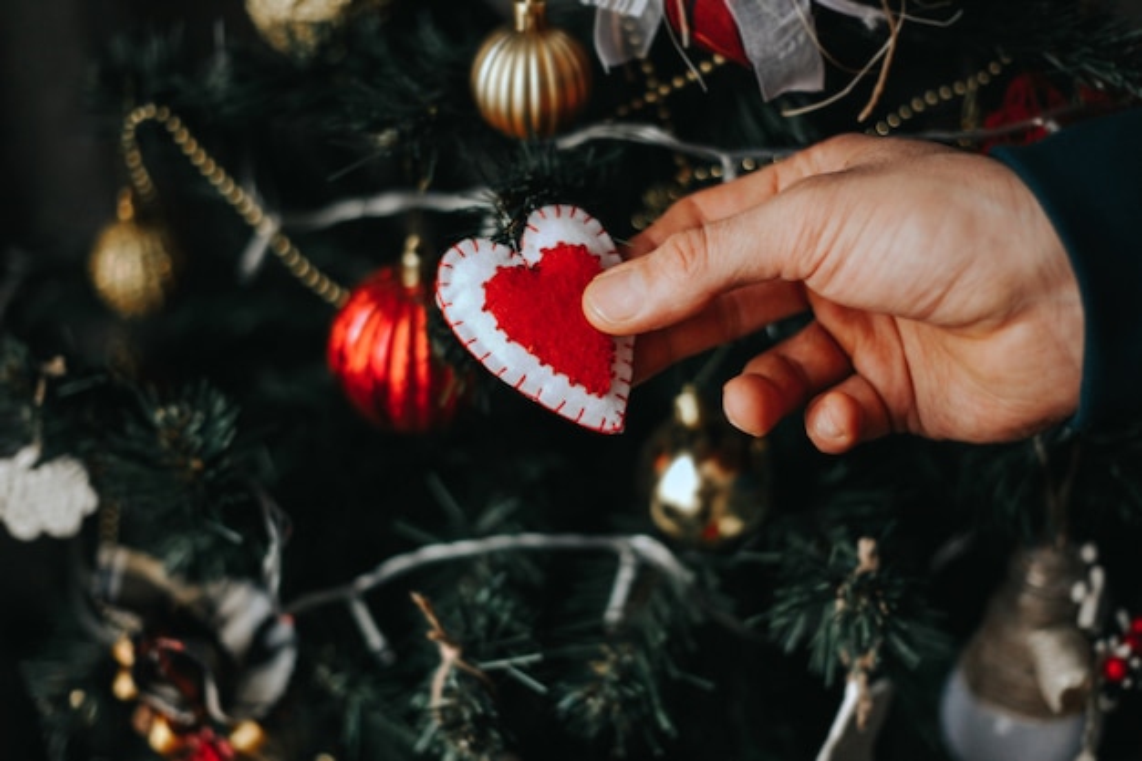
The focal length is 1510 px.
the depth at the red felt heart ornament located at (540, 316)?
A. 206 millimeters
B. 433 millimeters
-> B
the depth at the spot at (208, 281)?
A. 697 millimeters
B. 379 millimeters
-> A
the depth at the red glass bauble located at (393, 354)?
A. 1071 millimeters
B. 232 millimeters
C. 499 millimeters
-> C
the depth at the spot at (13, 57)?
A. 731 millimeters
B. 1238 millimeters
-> A
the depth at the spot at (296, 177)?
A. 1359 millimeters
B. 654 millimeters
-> B
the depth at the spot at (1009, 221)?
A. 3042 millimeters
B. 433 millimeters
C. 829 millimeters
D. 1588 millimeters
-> B
